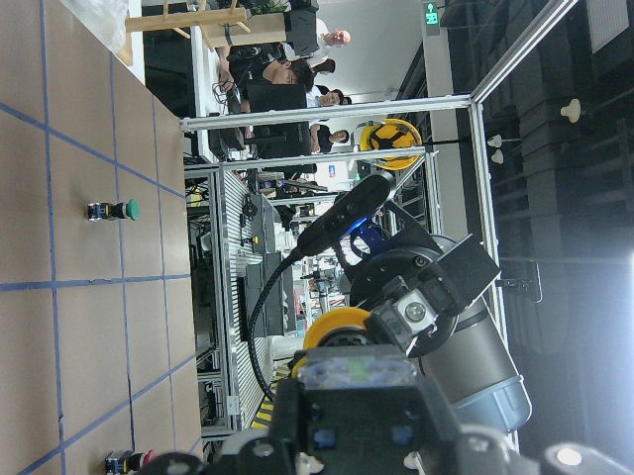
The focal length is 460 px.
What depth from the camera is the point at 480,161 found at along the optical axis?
142.5cm

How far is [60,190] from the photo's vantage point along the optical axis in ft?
2.396

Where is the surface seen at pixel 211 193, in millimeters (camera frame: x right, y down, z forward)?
(-499, -211, 2117)

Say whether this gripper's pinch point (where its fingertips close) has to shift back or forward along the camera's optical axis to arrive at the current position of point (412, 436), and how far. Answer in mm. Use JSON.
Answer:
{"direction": "back", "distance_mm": 39}

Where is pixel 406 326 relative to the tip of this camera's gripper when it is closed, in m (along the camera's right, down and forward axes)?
(0.032, -0.013, 0.074)

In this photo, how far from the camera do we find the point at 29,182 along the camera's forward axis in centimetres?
65.1

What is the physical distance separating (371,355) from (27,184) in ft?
2.189

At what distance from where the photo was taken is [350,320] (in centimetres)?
25.1

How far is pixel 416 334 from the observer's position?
237 mm

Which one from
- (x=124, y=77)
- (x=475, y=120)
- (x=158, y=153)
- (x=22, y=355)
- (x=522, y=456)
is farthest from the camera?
(x=475, y=120)

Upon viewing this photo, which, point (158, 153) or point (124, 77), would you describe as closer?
point (124, 77)

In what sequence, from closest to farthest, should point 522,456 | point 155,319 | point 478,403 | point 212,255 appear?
1. point 522,456
2. point 478,403
3. point 155,319
4. point 212,255

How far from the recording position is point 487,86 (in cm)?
130.4

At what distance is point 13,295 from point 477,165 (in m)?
1.257

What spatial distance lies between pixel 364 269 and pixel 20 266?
1.726 ft

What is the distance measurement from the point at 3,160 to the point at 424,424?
0.670 m

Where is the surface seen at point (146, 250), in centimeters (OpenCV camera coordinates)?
(-40.4, 2.7, 106.9)

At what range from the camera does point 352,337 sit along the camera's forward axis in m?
0.236

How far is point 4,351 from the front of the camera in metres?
0.572

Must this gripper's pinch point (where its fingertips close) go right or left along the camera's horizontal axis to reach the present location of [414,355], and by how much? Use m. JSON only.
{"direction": "right", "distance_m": 0.047}

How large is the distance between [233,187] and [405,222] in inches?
80.70

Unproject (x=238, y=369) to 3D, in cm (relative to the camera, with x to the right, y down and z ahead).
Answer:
(-35.6, 57.1, 200.9)

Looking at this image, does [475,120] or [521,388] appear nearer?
[521,388]

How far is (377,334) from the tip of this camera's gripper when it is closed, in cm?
8.0

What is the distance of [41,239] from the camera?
2.186 feet

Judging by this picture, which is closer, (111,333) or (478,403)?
(478,403)

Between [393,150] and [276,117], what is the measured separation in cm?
88.2
